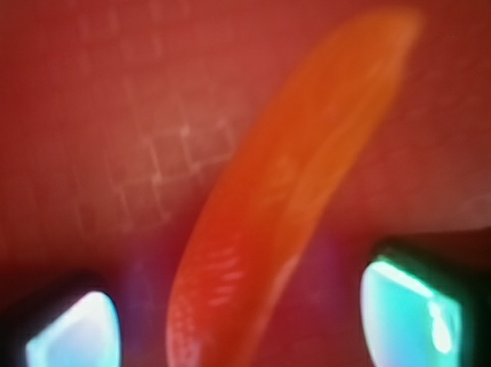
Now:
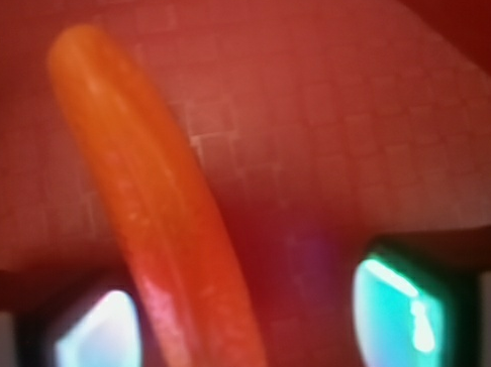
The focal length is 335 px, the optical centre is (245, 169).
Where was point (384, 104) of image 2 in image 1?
[454, 57]
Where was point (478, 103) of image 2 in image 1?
out of view
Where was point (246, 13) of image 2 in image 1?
out of view
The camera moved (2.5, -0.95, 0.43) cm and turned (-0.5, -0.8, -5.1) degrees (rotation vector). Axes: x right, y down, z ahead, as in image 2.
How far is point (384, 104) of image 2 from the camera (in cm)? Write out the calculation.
In image 1: (454, 57)
Lens distortion: too large to triangulate
Depth ≈ 7.8 cm
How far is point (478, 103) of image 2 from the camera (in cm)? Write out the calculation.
In image 1: out of view, so can't triangulate
Depth ≈ 8.1 cm
